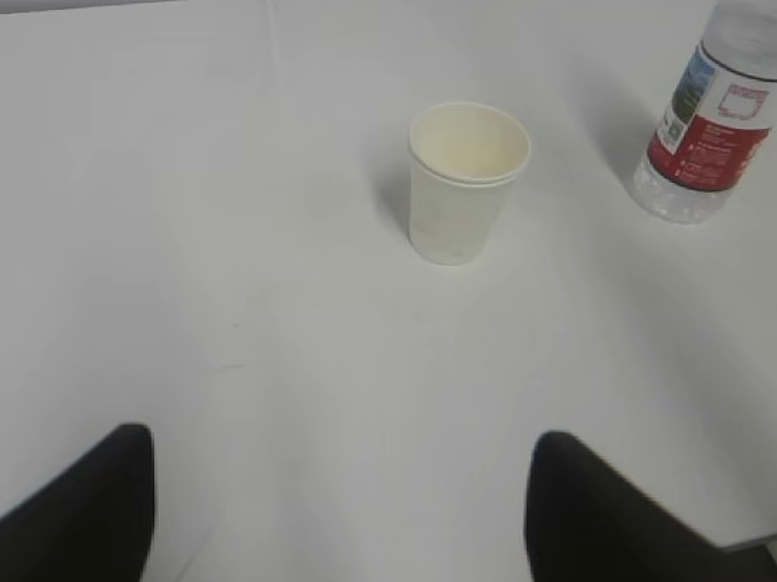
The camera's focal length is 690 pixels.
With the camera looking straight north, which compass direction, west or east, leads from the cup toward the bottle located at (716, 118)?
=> East.
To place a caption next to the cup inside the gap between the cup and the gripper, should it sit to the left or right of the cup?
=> Left.
